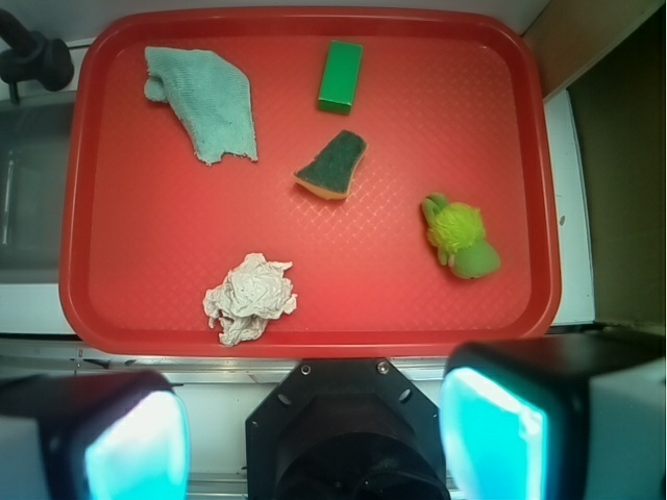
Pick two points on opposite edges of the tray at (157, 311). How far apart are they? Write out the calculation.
Real span ≈ 41.4 cm
Edges: (67, 183), (551, 183)
Apparent span = 551 - 67 = 484 px
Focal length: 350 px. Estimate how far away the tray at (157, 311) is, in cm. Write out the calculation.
Depth = focal length · real span / apparent span = 350 · 41.4 / 484 = 29.9 cm
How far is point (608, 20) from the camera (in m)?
0.216
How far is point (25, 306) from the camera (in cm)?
28.6
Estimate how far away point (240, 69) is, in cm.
30.2
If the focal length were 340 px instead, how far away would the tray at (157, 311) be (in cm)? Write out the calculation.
Depth = focal length · real span / apparent span = 340 · 41.4 / 484 = 29.1 cm
